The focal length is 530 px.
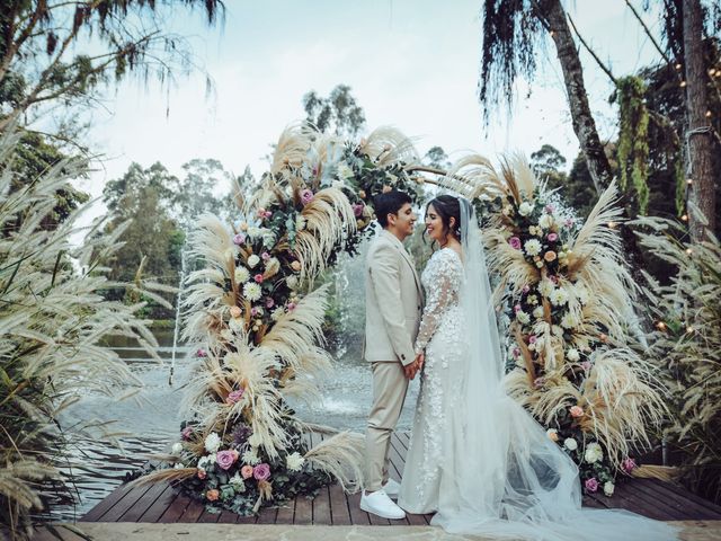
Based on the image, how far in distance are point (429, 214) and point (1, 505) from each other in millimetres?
2794

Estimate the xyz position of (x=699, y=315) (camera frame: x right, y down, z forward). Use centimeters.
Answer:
(236, 31, 370)

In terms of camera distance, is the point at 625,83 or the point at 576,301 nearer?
the point at 576,301

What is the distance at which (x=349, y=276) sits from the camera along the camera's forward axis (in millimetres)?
18797

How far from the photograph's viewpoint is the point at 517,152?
14.1ft

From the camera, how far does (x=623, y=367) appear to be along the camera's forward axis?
12.5 feet

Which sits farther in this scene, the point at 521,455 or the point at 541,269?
the point at 541,269

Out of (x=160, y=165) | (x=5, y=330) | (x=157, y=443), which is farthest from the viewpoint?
(x=160, y=165)

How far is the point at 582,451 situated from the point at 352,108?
28.1 m

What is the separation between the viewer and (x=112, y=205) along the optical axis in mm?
33562

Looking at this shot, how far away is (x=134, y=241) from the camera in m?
28.8

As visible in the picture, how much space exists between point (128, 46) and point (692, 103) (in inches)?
289

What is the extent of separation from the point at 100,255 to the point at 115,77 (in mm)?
6757

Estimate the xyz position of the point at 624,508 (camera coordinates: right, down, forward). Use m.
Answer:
(1.69, 1.52, 3.39)

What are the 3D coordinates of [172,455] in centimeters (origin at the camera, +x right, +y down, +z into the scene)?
(-126, 124, 356)

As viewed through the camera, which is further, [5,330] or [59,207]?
[59,207]

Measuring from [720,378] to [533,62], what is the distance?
4.36m

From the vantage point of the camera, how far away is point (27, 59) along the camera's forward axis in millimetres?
7852

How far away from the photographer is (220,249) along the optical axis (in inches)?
150

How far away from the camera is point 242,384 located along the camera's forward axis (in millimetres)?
3469

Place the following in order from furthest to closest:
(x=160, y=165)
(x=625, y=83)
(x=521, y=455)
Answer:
(x=160, y=165)
(x=625, y=83)
(x=521, y=455)

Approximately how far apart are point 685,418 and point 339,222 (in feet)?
9.01

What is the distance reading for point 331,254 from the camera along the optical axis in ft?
13.5
